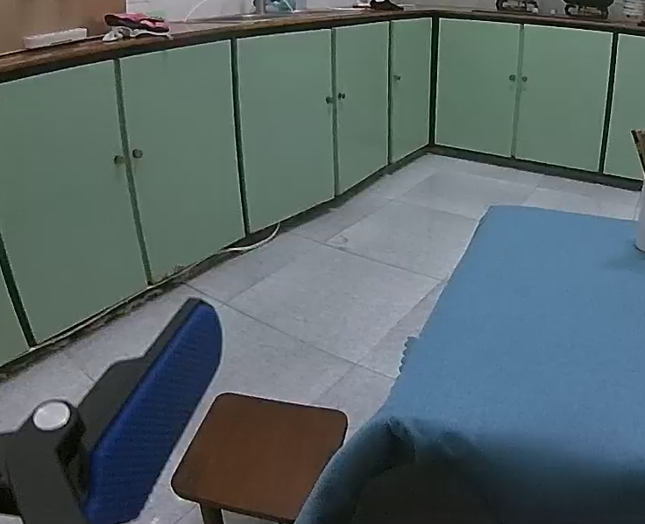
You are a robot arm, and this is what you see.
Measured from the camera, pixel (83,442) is 85 mm away.
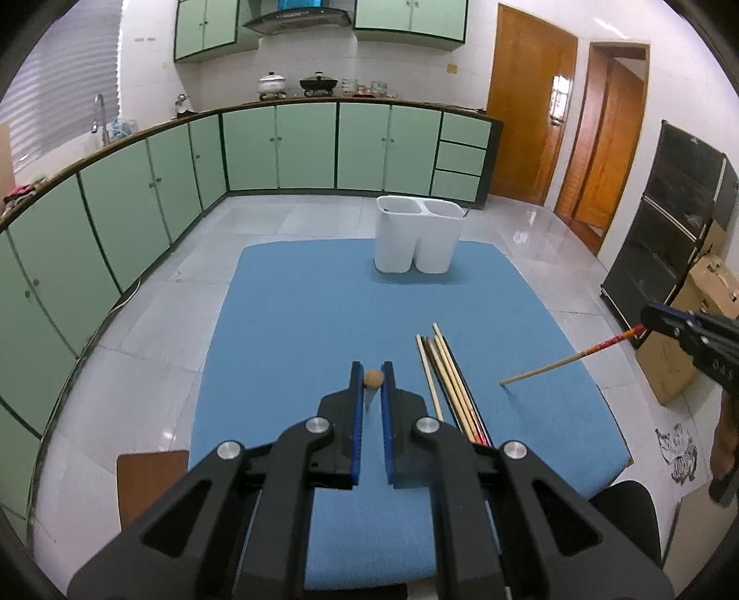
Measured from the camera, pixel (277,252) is 543 mm away.
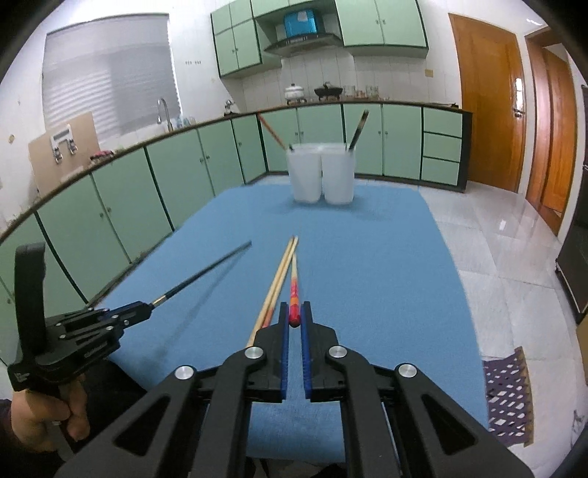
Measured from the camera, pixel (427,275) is 280 mm away.
